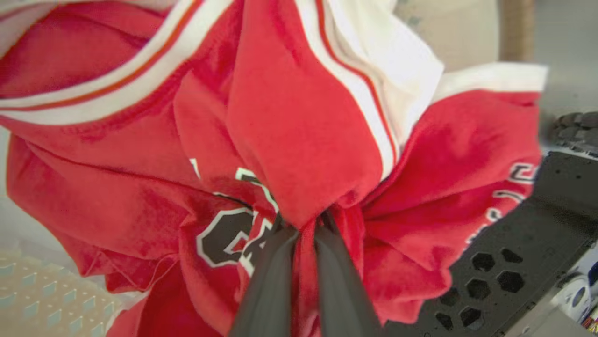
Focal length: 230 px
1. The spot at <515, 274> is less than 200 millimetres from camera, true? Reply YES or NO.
NO.
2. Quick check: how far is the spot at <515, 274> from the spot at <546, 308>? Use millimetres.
They're about 76 millimetres apart.
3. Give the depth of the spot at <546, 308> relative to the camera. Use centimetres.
Around 42.0 centimetres.
